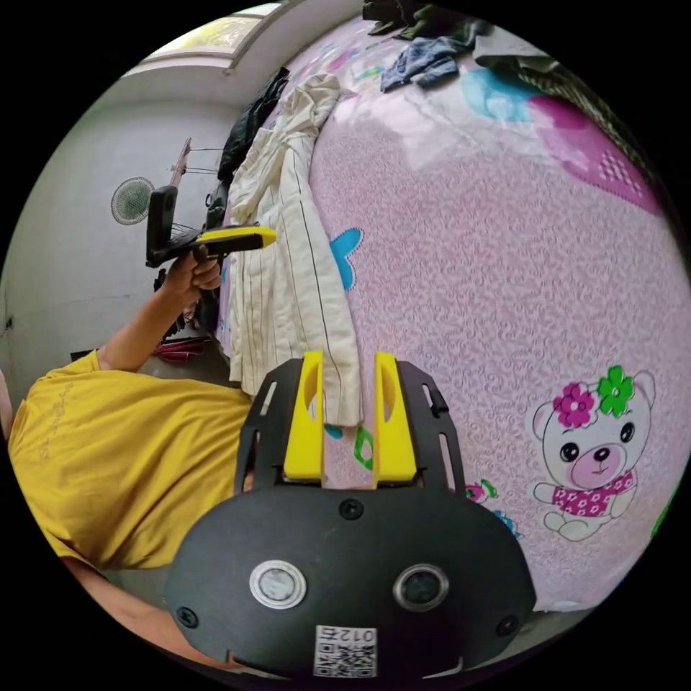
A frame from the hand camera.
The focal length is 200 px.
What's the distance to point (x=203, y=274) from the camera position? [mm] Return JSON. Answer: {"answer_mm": 221}
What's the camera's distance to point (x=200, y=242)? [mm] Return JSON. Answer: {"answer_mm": 175}
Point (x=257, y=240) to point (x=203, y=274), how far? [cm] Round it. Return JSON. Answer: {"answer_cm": 9}
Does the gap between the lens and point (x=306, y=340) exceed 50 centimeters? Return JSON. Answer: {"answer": false}
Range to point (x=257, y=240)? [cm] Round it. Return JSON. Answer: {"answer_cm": 20}
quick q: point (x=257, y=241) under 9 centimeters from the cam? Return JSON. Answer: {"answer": false}
